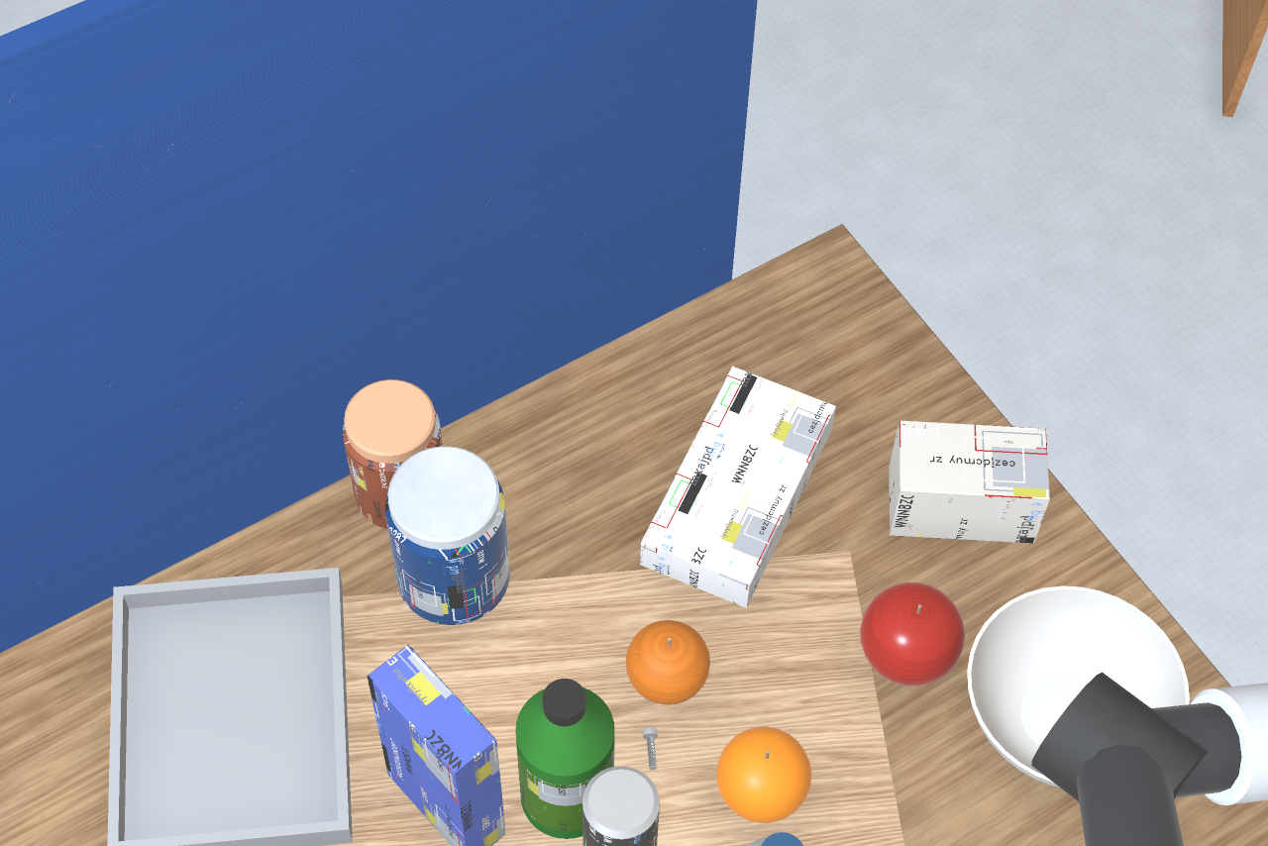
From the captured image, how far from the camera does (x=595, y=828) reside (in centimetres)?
146.2

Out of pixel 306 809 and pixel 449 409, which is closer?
pixel 306 809

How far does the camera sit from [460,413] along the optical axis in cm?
212.3

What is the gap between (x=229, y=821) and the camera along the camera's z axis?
1.59 meters

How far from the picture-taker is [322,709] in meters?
1.64

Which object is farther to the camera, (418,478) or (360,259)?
(360,259)

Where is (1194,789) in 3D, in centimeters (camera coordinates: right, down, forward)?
(34.4, 22.5, 131.8)

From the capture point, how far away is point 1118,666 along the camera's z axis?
1.66 m

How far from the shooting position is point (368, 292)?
1.88 metres

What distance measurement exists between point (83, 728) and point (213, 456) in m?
0.36

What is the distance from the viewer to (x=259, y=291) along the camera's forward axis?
5.869ft

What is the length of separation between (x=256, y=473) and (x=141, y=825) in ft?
1.57

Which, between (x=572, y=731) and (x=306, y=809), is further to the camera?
(x=306, y=809)

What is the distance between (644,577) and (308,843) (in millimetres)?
336

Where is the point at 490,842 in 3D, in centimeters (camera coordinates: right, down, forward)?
(-10.6, 30.9, 158.3)

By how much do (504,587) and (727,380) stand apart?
25.5 cm

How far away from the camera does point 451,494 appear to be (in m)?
1.59
